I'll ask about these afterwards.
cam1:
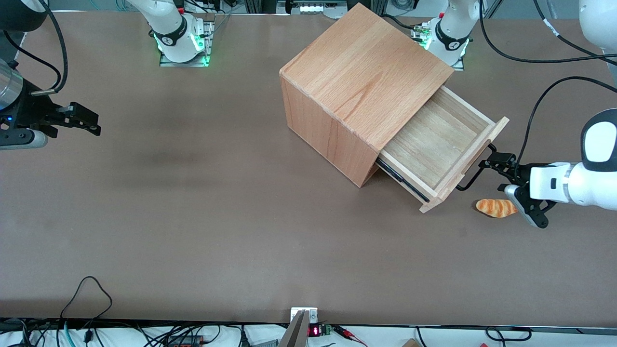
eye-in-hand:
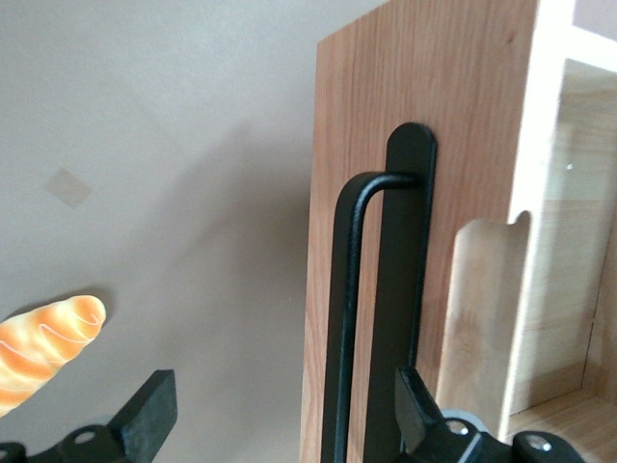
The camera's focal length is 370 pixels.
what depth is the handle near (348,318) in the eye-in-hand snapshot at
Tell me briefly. 15.9 cm from the camera.
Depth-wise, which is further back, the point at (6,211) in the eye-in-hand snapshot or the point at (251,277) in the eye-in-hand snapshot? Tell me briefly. I'd go with the point at (251,277) in the eye-in-hand snapshot.
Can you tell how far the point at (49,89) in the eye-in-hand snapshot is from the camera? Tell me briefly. Around 31.0 cm.
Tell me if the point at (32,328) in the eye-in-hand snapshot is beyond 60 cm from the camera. no
